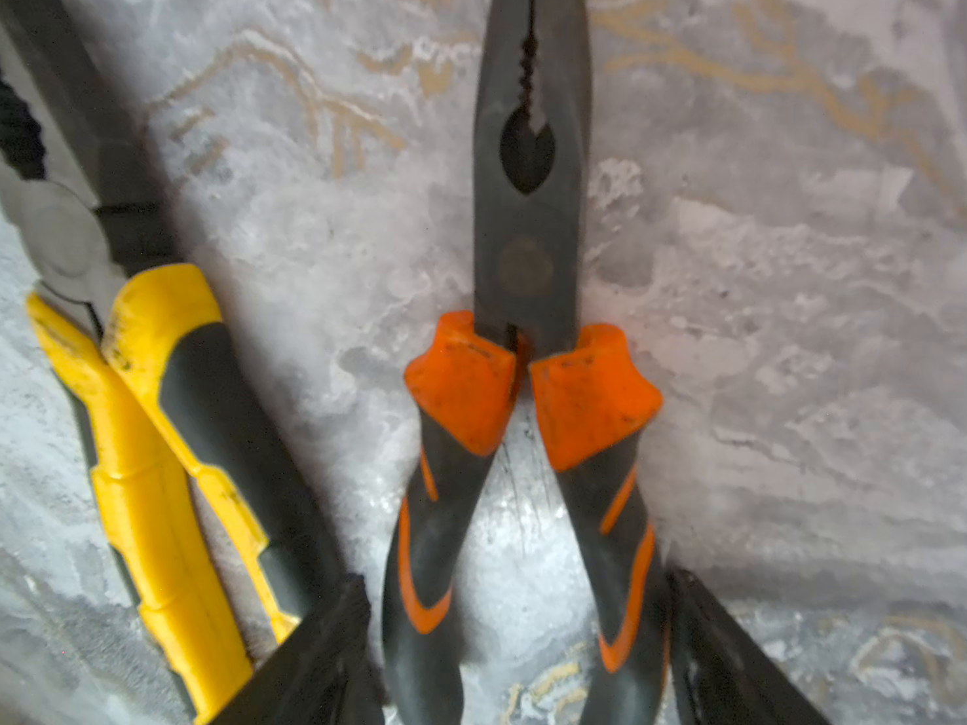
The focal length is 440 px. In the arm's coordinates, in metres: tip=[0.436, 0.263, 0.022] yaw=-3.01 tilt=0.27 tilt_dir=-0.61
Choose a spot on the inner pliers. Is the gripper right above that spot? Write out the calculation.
Inner pliers: pixel (122, 306)
Spot straight below the gripper: (528, 578)
Error right in the picture ≈ -0.072 m
Error up in the picture ≈ 0.060 m
Picture right, in the arm's axes = (cos(yaw), sin(yaw)) = (cos(-3.01), sin(-3.01)) = (-0.991, -0.131)
Picture up, in the arm's axes = (-sin(yaw), cos(yaw)) = (0.131, -0.991)
Move = error right × picture right + error up × picture up = -0.072 × (-0.991, -0.131) + 0.060 × (0.131, -0.991) = (0.079, -0.050) m
Goal = tip + move = (0.436, 0.263) + (0.079, -0.050) = (0.515, 0.213) m
Length of the move = √(0.079² + (-0.050)²) = 0.093 m
Lined up (within 0.02 m)? 0.093 ≥ 0.02, so no
